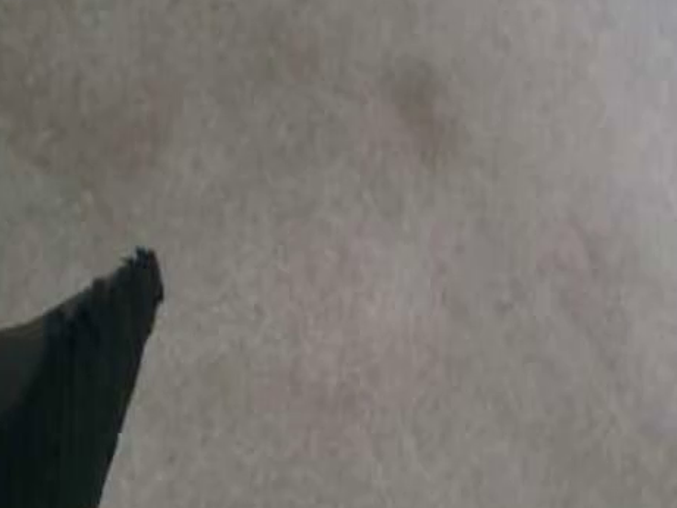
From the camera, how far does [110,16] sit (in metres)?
0.438

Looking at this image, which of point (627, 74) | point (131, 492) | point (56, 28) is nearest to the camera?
point (131, 492)

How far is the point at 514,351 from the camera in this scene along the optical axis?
488 mm

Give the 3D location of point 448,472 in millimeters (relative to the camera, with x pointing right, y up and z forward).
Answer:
(69, -102, 438)

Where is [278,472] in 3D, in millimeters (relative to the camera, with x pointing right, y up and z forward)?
(-32, -90, 394)

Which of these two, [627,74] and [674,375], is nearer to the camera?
[674,375]

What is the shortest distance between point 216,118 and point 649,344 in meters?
0.355

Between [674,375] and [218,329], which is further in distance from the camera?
[674,375]

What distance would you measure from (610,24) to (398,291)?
34.2cm

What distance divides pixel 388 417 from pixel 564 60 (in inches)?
12.45

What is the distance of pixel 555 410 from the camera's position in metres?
0.488

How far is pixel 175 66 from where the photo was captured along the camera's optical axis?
0.446 m

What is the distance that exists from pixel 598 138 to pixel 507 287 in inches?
6.52

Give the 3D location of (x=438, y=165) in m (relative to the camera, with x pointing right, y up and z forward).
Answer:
(0.072, 0.047, 0.510)

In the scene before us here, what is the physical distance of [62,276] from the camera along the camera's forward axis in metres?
0.380

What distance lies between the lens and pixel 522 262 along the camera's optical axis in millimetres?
517

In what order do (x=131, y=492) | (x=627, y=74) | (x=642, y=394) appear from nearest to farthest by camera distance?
1. (x=131, y=492)
2. (x=642, y=394)
3. (x=627, y=74)

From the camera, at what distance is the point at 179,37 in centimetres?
45.4

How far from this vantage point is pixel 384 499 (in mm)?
415

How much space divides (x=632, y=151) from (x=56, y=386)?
0.606 meters

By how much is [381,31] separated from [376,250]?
0.445ft

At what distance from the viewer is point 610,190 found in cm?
58.4

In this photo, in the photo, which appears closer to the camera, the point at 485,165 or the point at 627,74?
the point at 485,165
